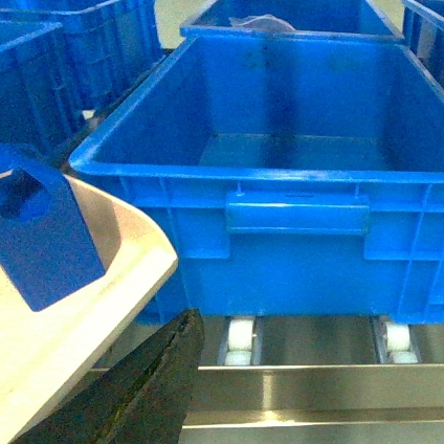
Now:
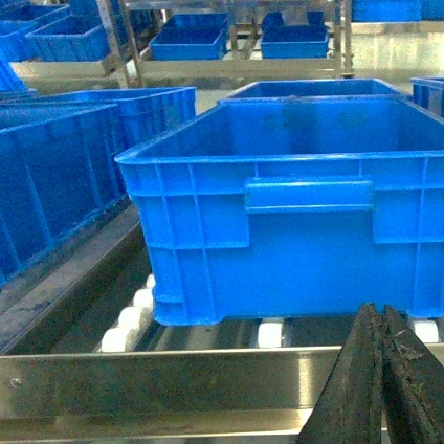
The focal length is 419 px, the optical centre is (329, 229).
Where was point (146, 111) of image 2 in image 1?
[95, 27]
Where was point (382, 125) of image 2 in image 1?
[370, 72]
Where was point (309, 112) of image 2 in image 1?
[293, 51]
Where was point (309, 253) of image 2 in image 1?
[294, 266]
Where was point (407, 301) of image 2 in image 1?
[392, 308]
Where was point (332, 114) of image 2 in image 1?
[316, 56]
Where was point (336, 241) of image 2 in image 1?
[323, 256]
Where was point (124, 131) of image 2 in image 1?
[70, 50]
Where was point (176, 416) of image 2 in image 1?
hidden
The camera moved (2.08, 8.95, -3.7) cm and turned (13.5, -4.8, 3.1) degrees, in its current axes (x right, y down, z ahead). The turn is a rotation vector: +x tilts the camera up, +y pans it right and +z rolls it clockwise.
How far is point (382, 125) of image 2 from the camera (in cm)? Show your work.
Match in image 1: (370, 72)
Lens distortion: small
Corrected for the turn = (370, 72) rotated by (-13.5, 4.8, -3.1) degrees = (397, 173)
Parallax in y = 173 - 125 = 48 px
Pixels from centre = 173 - 229 = -56 px
Depth = (focal length · move down - pixels from centre · move ahead) / parallax = (419 · 8.95 - (-56) · (-3.7)) / 48 = (3750.05 - 207.2) / 48 = 3542.85 / 48 = 73.8 cm
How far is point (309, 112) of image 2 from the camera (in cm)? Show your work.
Match in image 1: (293, 51)
Lens distortion: small
Corrected for the turn = (293, 51) rotated by (-13.5, 4.8, -3.1) degrees = (323, 160)
Parallax in y = 160 - 112 = 48 px
Pixels from centre = 160 - 229 = -69 px
Depth = (focal length · move down - pixels from centre · move ahead) / parallax = (419 · 8.95 - (-69) · (-3.7)) / 48 = (3750.05 - 255.3) / 48 = 3494.75 / 48 = 72.8 cm
